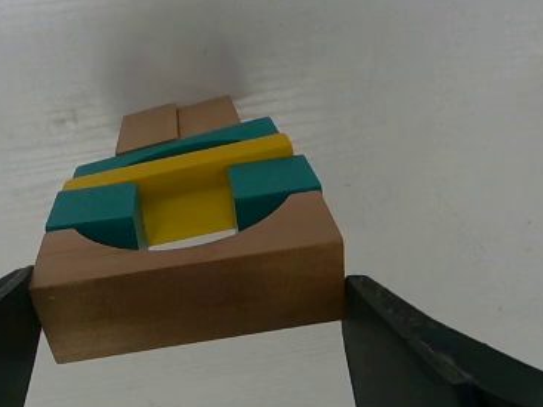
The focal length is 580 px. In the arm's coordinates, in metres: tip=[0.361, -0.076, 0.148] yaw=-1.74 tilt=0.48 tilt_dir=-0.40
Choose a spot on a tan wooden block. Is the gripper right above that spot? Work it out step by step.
Tan wooden block: at (274, 276)
Where the gripper would land: (193, 285)
Gap right in the picture ≈ 0.018 m
Gap up in the picture ≈ 0.008 m
Picture right, in the arm's axes = (cos(yaw), sin(yaw)) = (cos(-1.74), sin(-1.74)) = (-0.168, -0.986)
Picture up, in the arm's axes = (-sin(yaw), cos(yaw)) = (0.986, -0.168)
Move = gap right × picture right + gap up × picture up = 0.018 × (-0.168, -0.986) + 0.008 × (0.986, -0.168) = (0.005, -0.019) m
Target = tip + move = (0.361, -0.076) + (0.005, -0.019) = (0.366, -0.095) m
Distance to move = √(0.005² + (-0.019)²) = 0.01965 m
Lined up (within 0.02 m)? 0.01965 < 0.02, so yes
